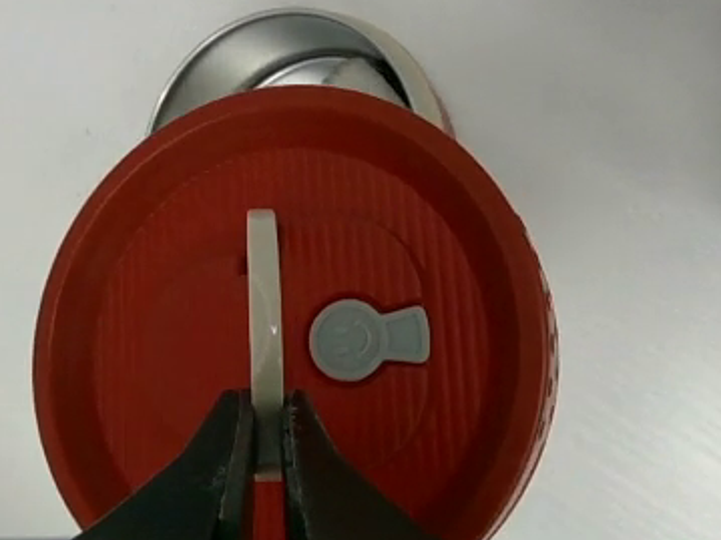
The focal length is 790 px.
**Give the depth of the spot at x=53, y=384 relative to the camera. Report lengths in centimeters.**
16.5 cm

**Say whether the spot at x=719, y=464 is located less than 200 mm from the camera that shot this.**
nope

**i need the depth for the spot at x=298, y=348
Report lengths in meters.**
0.161 m

